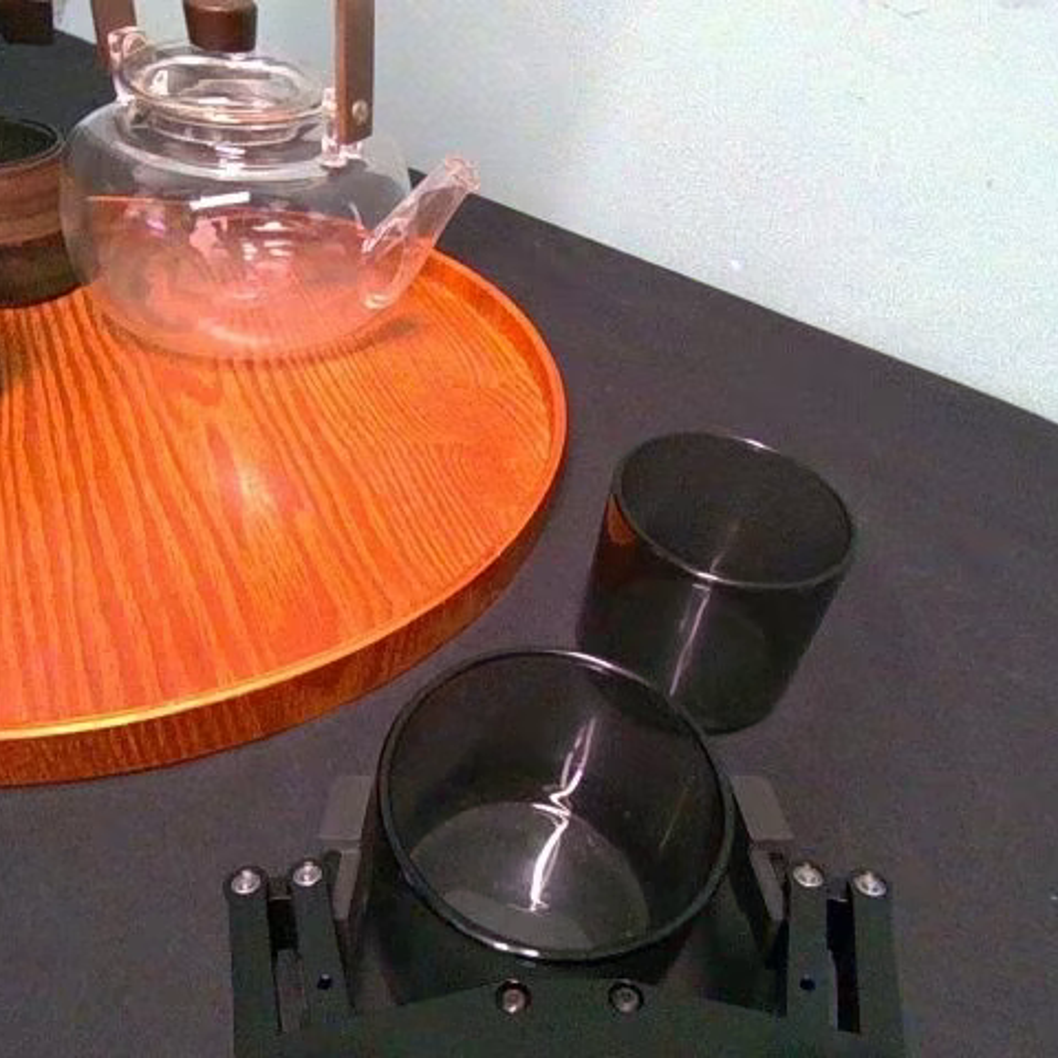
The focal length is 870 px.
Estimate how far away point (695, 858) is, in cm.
17.7
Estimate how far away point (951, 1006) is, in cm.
19.2
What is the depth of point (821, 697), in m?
0.258
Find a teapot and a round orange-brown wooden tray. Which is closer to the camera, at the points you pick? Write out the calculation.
Teapot: pixel (243, 221), depth ~ 32.2 cm
Round orange-brown wooden tray: pixel (170, 556), depth ~ 26.9 cm
Compare the depths: 26.9 < 32.2
Closer: round orange-brown wooden tray
